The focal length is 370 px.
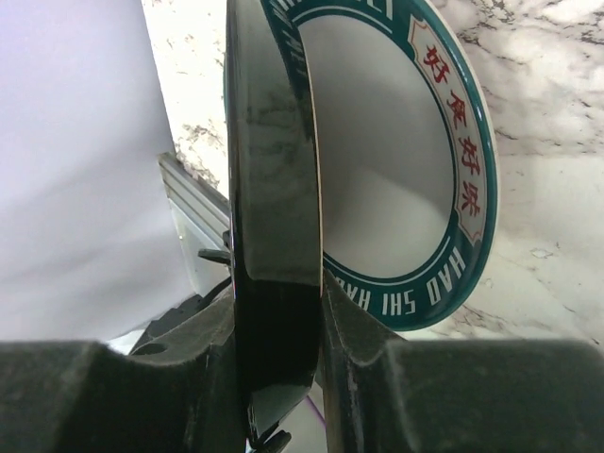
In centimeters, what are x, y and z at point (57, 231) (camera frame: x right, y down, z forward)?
(-32.7, 0.4, 48.5)

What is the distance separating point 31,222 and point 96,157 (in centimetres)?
11.3

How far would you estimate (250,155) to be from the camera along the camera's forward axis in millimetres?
89

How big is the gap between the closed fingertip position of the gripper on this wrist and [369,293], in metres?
0.096

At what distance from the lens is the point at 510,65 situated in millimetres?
131

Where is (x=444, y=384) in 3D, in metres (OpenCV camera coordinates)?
(0.012, 0.013, 0.031)

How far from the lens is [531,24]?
4.75 inches

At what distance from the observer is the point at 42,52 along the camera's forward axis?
15.28 inches

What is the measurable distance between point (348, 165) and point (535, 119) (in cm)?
9.8

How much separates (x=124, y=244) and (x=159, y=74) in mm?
274

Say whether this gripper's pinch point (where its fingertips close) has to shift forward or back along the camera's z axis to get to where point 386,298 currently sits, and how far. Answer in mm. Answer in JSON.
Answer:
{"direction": "forward", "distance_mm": 68}

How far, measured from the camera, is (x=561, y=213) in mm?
137

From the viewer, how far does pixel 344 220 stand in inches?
9.11

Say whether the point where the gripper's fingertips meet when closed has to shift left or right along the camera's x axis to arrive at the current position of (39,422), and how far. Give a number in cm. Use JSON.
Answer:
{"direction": "left", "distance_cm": 1.6}

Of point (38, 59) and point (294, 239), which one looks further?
point (38, 59)

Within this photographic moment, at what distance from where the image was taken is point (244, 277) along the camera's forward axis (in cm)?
9.2

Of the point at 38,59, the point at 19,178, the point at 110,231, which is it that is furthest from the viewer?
the point at 110,231

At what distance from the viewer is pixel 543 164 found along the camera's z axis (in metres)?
0.135

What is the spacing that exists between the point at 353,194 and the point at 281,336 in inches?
5.28

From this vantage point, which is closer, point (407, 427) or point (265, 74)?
point (407, 427)

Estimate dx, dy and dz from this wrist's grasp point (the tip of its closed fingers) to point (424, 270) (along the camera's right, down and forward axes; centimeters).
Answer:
(6.8, 0.2, 4.1)

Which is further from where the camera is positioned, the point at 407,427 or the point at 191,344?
the point at 191,344

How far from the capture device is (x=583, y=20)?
110mm

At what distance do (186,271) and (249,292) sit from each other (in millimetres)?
607

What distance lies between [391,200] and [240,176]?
0.409ft

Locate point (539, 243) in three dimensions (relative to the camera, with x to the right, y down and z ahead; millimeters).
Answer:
(95, 6, 148)

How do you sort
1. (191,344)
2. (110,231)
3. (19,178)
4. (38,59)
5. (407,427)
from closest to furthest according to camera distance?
(407,427), (191,344), (38,59), (19,178), (110,231)
